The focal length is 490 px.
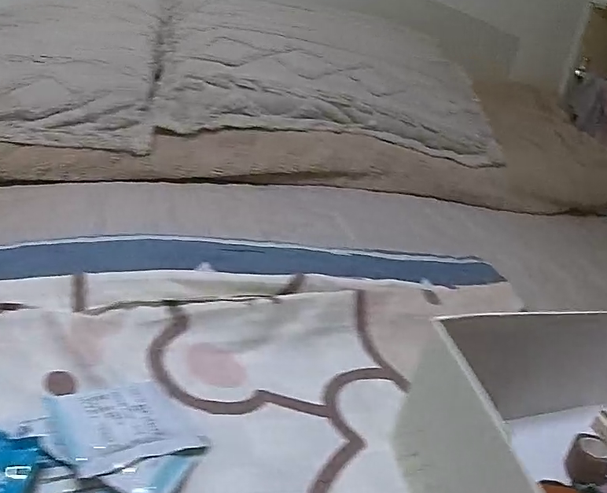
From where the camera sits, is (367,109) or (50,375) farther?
(367,109)

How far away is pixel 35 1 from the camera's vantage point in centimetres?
80.7

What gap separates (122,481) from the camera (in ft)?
0.779

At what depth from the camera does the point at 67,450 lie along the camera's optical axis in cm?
23.6

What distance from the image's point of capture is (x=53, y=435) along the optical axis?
24.2cm

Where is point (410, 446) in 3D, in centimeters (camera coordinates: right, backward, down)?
(7.6, -31.1, 13.5)

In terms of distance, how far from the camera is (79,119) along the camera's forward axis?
659 millimetres

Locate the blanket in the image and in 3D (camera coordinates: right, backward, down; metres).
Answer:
[115,344], at (-0.145, -0.347, 0.071)

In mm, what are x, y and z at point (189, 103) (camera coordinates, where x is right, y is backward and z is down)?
(-172, -732, -233)

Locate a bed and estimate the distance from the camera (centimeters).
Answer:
[132,210], 60.7 centimeters

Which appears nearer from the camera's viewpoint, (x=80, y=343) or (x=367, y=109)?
(x=80, y=343)

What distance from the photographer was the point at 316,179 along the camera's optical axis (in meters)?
0.802

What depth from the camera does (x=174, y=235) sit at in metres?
0.560

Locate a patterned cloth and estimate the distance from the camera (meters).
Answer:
(258, 414), 0.330 meters

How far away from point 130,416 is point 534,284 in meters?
0.598

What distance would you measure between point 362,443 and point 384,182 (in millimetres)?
577

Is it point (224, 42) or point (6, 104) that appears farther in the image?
point (224, 42)

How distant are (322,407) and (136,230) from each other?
33.0cm

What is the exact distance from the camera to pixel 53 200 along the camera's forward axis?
600 mm

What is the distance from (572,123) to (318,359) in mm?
1268
